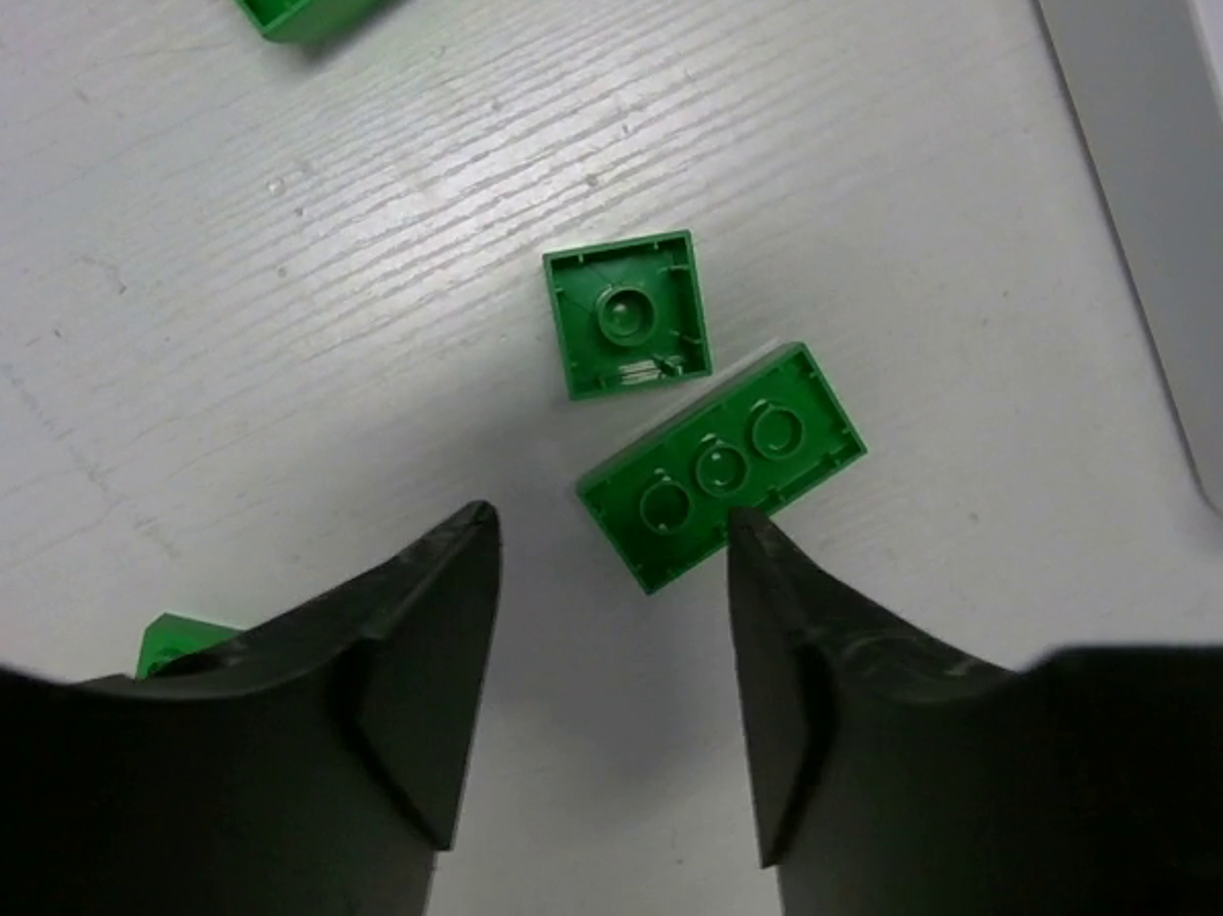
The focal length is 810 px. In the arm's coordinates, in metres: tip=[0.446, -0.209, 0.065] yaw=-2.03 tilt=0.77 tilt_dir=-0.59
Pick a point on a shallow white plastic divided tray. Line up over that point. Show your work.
Shallow white plastic divided tray: pixel (1183, 62)
Where the gripper would land: (595, 483)
Offset right in the picture ≈ 0.119 m
Offset up in the picture ≈ 0.091 m
Picture right, in the arm's axes = (cos(yaw), sin(yaw)) = (cos(-2.03), sin(-2.03)) = (-0.443, -0.896)
Picture up, in the arm's axes = (-sin(yaw), cos(yaw)) = (0.896, -0.443)
Move = offset right × picture right + offset up × picture up = 0.119 × (-0.443, -0.896) + 0.091 × (0.896, -0.443) = (0.029, -0.147) m
Goal = tip + move = (0.446, -0.209) + (0.029, -0.147) = (0.475, -0.356) m
Distance to move = √(0.029² + (-0.147)²) = 0.150 m
Lined up before moving (within 0.02 m)? 0.150 ≥ 0.02, so no
